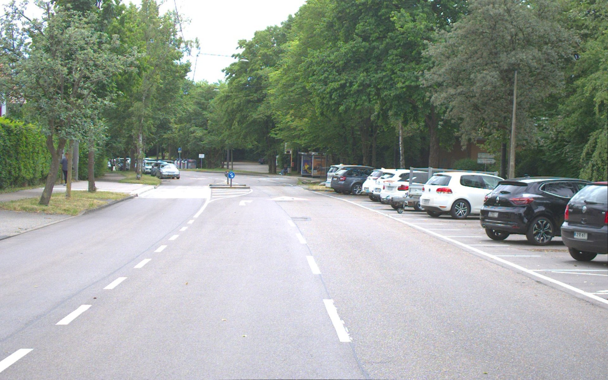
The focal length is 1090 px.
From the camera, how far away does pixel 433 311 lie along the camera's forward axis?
11692 millimetres

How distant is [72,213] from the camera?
31.1 meters

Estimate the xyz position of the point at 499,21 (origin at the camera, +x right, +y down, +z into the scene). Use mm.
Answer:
(7543, -6249, 41337)

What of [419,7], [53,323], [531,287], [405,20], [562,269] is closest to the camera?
[53,323]

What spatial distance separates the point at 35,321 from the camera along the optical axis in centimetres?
1079

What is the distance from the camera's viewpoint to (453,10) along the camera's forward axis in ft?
189

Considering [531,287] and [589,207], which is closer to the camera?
[531,287]

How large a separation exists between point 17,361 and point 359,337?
3.07 meters

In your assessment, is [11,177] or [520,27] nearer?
[520,27]

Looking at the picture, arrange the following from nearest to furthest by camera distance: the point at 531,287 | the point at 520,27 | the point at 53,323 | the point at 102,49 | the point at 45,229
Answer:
the point at 53,323, the point at 531,287, the point at 45,229, the point at 102,49, the point at 520,27

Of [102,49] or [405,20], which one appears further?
[405,20]

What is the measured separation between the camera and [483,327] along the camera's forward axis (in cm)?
1057

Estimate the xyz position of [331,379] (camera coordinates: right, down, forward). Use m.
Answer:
(0.22, 1.41, 7.97)

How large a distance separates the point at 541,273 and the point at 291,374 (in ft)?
30.2

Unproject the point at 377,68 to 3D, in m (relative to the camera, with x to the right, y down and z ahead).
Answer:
(3.81, -5.87, 54.72)

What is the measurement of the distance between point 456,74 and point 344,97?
1203 cm

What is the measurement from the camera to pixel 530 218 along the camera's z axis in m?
22.2

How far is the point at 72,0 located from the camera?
38.1m

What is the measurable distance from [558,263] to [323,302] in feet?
24.0

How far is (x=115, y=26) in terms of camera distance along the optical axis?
37.9 m

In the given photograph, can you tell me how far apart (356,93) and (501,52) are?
1572 cm

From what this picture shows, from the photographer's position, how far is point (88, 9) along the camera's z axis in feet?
121

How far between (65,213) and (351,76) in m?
26.0
